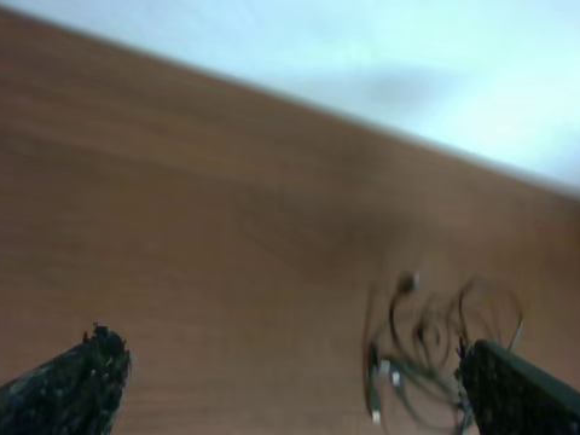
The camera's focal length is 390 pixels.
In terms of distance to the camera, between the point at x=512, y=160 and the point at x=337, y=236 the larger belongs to the point at x=512, y=160.
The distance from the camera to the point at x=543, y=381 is 7.1 centimetres.
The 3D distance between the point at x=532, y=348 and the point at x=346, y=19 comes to 54.0 centimetres.
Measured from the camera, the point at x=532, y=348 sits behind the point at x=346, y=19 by 12.6 centimetres.
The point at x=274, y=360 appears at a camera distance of 42.2 centimetres.
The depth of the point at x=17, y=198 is 38.0 centimetres.
